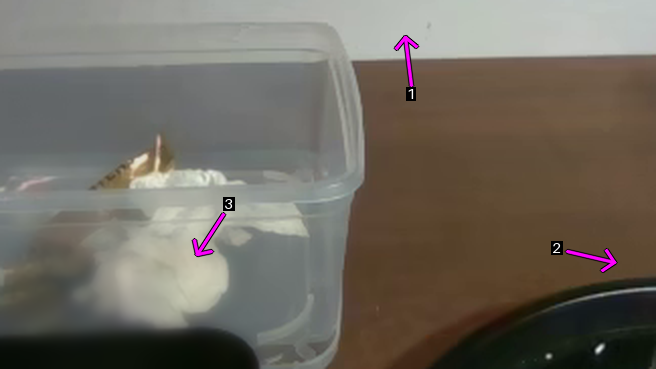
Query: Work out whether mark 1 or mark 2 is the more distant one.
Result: Mark 1.
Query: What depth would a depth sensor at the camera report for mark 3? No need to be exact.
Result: 28 cm.
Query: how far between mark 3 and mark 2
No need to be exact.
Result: 24 cm.
